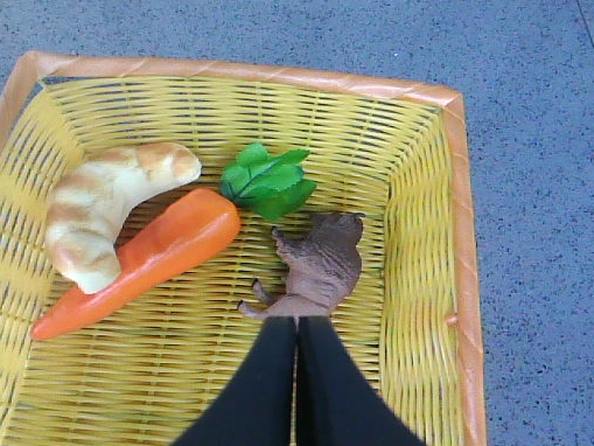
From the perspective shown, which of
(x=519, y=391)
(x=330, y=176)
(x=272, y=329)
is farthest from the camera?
(x=330, y=176)

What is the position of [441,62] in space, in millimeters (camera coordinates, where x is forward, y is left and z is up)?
(464, -116, 129)

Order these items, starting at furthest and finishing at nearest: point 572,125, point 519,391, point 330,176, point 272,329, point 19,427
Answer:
point 572,125, point 330,176, point 519,391, point 19,427, point 272,329

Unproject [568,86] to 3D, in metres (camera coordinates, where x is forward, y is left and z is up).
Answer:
(0.460, -0.216, 0.108)

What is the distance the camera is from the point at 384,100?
0.38 meters

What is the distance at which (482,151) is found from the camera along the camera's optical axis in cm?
43.2

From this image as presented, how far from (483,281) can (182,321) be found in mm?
202

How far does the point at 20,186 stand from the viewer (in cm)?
35.0

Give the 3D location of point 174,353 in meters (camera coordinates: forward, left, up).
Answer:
(0.357, 0.076, -0.080)

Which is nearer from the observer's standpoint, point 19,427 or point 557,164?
point 19,427

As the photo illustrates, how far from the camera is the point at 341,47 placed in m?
0.47

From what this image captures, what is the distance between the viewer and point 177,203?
1.173ft

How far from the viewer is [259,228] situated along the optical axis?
39.1 cm

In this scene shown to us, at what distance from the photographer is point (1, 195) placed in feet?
1.11

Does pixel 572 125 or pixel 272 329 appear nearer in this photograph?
pixel 272 329

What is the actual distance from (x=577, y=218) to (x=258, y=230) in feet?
0.75

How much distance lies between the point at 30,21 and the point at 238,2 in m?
0.17

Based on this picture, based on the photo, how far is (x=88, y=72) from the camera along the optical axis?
368 millimetres

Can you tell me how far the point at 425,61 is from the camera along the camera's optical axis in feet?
1.52

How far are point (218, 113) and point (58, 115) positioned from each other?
4.03 inches

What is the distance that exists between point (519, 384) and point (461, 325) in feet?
0.29

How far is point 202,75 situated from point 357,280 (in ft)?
0.54

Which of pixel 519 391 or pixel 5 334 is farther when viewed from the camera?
pixel 519 391
